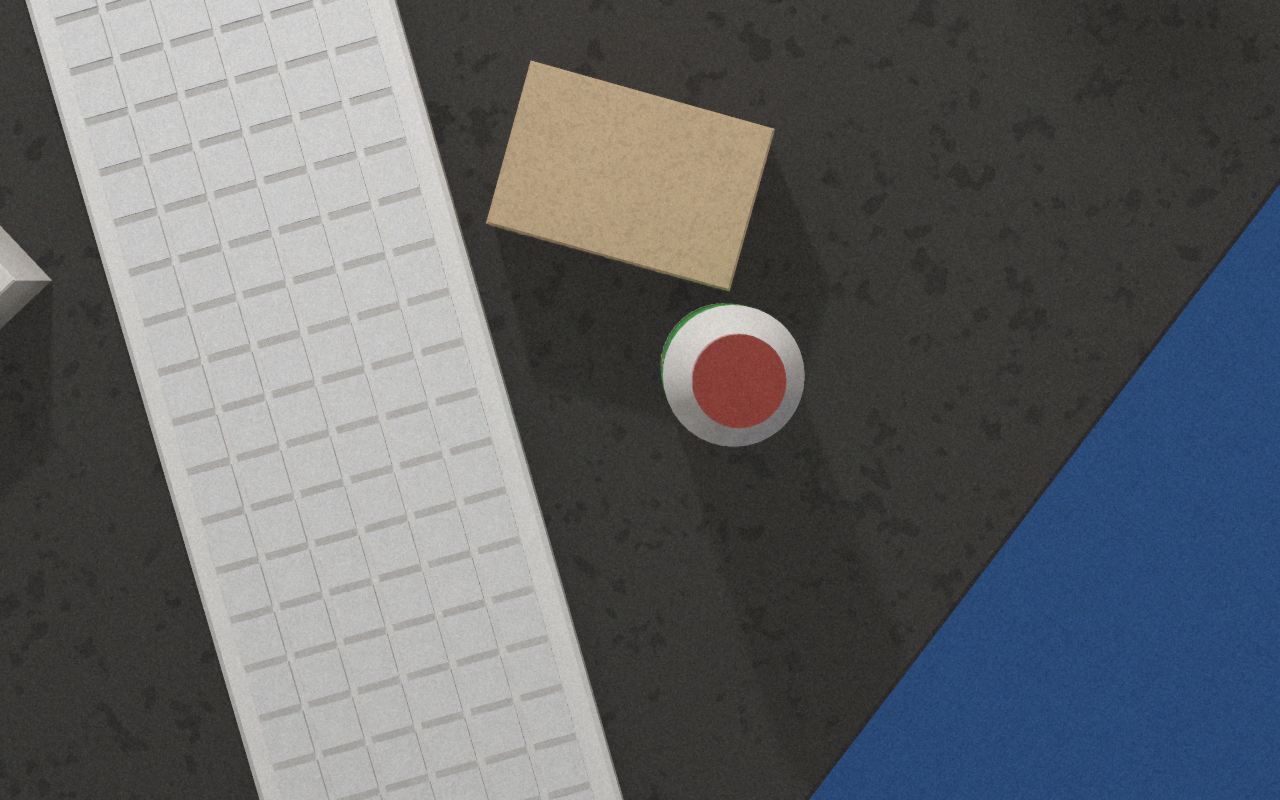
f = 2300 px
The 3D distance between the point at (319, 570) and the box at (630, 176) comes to 0.187 m.
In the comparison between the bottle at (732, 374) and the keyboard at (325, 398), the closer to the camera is the bottle.
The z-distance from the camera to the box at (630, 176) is 0.808 m.
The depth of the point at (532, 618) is 0.848 m.
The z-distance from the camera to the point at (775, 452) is 0.862 m.
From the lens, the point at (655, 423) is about 0.861 m away.
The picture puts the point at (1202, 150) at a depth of 0.856 m.
